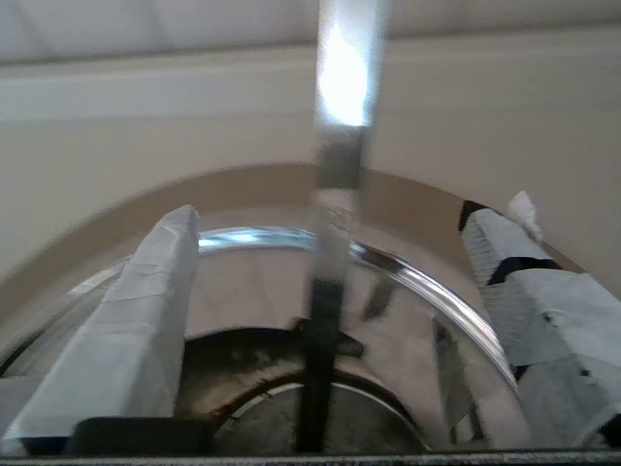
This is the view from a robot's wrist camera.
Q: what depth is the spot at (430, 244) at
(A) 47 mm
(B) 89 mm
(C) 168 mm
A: C
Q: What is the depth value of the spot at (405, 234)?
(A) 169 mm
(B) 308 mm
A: A
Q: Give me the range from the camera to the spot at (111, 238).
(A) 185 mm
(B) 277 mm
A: A
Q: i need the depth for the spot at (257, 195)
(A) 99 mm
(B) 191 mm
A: B
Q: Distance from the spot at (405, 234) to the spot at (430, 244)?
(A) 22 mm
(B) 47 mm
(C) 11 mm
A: C
